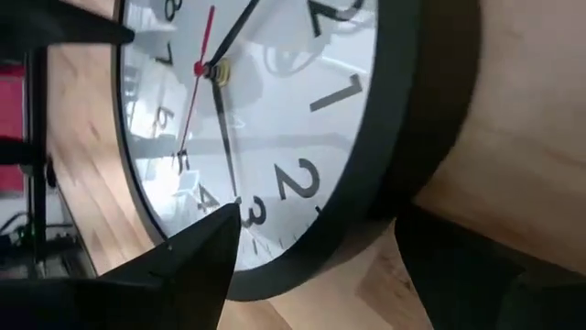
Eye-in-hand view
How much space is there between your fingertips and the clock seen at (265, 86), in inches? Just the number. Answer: 2.4
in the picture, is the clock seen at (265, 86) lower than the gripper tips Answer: no
